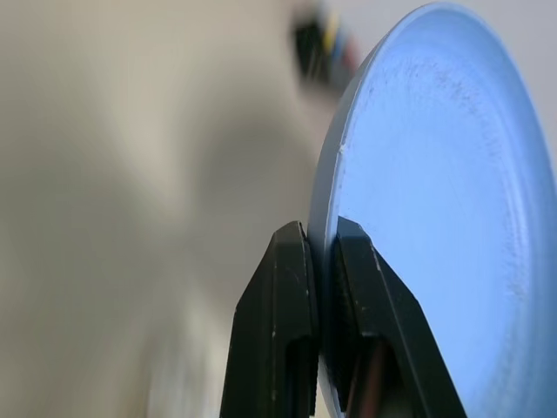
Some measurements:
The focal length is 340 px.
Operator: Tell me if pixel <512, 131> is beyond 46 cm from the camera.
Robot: no
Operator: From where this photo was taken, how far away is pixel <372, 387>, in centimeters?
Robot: approximately 6.3 cm
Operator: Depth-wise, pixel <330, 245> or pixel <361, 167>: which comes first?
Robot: pixel <330, 245>
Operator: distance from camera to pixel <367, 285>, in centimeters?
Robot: approximately 6.7 cm
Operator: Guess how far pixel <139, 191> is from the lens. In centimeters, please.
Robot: approximately 17.4 cm
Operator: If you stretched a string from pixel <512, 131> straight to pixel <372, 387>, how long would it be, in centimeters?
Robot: approximately 18.9 cm
